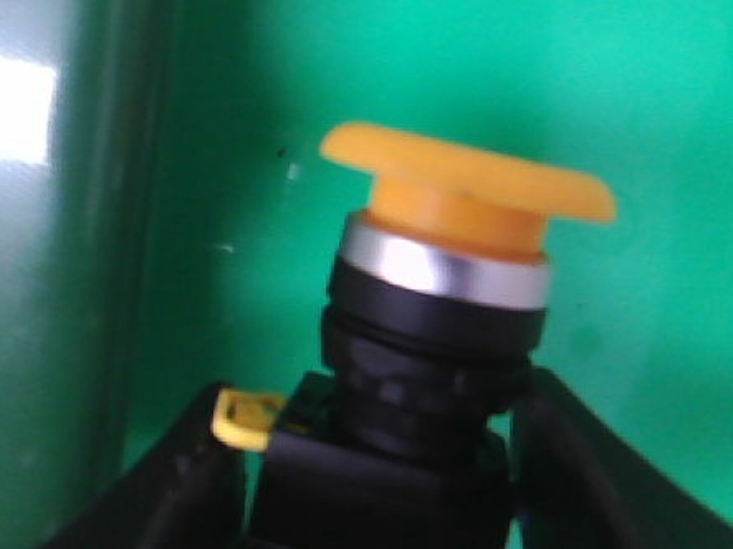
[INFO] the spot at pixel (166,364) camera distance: 19.1 cm
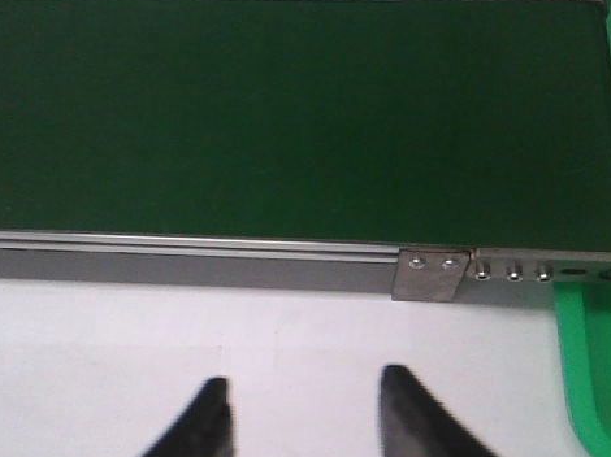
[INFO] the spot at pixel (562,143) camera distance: 32.3 cm
